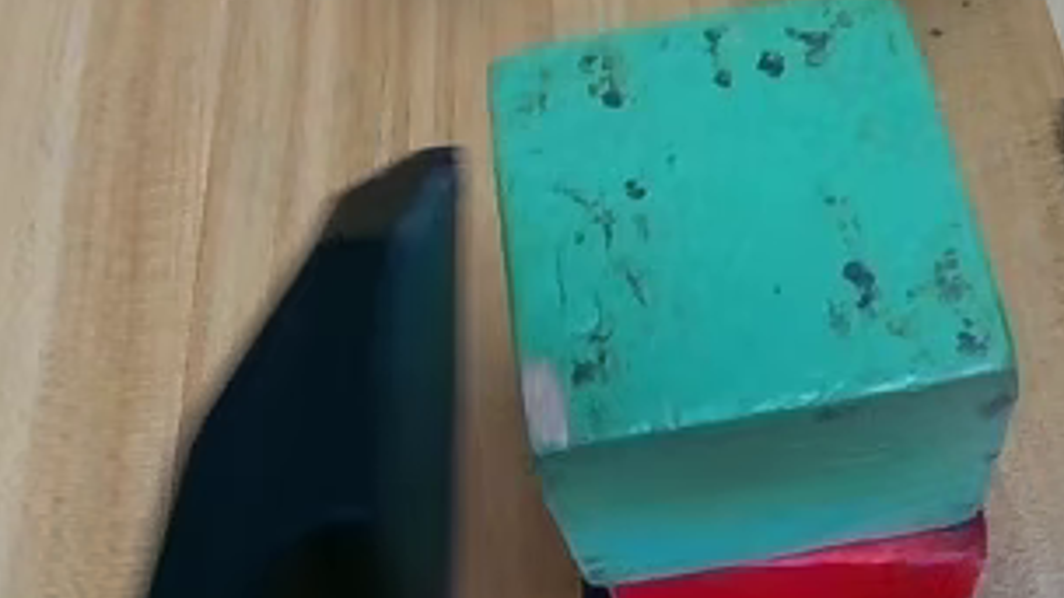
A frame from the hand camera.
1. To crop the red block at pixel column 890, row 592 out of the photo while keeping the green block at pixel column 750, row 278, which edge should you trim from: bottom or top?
Bottom
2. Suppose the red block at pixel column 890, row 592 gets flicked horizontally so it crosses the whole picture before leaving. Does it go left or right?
Left
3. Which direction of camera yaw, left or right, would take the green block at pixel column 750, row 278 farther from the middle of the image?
Left
